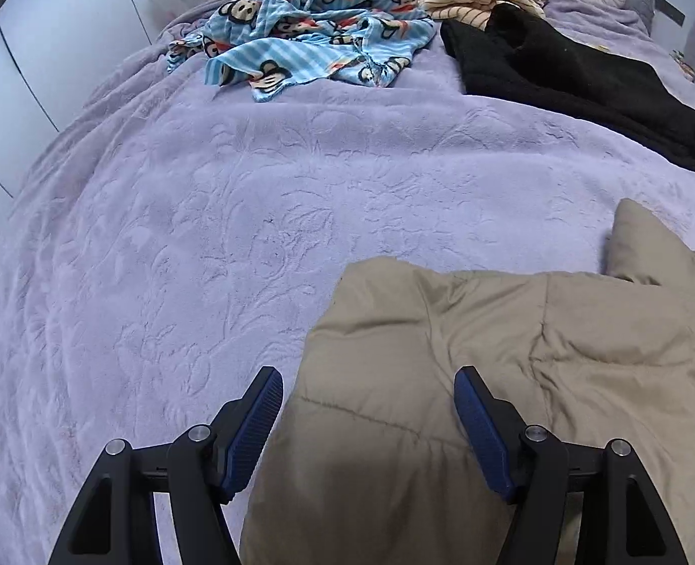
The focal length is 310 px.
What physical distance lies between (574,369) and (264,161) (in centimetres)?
26.1

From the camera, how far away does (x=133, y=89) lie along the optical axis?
437mm

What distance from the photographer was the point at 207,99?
322 millimetres

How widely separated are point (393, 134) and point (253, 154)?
0.122 meters

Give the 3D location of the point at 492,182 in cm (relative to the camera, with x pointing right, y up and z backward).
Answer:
(11.0, 7.7, -21.4)

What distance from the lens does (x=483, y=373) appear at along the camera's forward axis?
11.8cm

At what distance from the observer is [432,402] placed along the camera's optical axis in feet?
0.366

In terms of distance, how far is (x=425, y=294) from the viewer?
144 mm

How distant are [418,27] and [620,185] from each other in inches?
13.90

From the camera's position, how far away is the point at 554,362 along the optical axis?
110 millimetres

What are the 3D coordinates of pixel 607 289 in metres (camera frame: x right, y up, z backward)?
(0.131, -0.002, -0.119)

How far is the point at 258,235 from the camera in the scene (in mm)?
215

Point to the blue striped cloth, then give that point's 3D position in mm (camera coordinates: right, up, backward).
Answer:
(314, 31), at (-55, 365, -348)

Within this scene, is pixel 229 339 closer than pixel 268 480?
No

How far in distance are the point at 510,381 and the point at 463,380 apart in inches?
1.16

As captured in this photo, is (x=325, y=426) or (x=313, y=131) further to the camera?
(x=313, y=131)

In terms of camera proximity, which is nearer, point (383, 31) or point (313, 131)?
point (313, 131)

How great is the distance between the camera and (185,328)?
18.9cm
